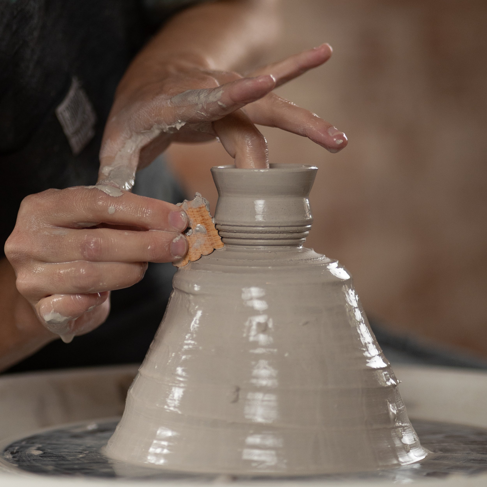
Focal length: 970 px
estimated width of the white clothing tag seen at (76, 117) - 0.03 metres.
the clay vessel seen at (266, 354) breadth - 0.14 metres.
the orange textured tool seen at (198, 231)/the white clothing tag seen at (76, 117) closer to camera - The orange textured tool.
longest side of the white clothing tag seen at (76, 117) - 0.06 metres.
